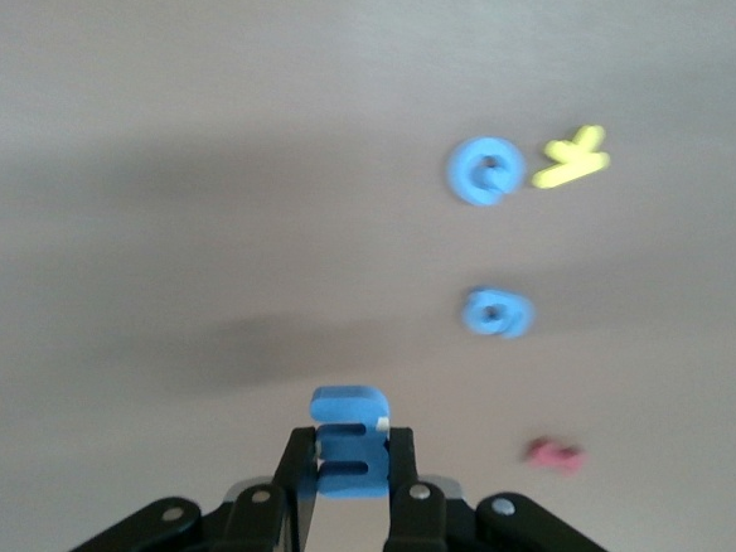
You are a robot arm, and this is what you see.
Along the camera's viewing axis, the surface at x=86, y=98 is 0.218 m out.
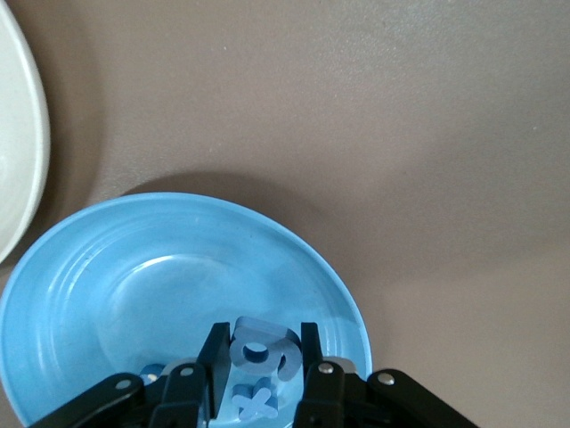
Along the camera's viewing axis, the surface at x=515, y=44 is 0.160 m out.
